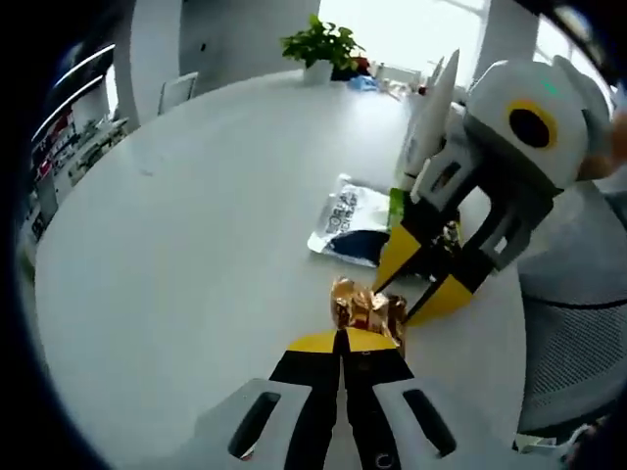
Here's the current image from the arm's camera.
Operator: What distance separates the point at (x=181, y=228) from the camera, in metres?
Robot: The camera is 0.179m from the point at (x=181, y=228).
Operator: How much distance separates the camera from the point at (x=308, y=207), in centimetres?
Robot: 21.1cm.
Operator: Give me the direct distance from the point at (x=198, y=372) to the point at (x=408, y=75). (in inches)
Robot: That's roughly 90.5in.
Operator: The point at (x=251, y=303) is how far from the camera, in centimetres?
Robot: It's roughly 14.3cm from the lens.
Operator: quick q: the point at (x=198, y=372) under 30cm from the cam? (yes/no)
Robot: yes
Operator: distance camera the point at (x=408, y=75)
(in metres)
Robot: It's 1.433m away.
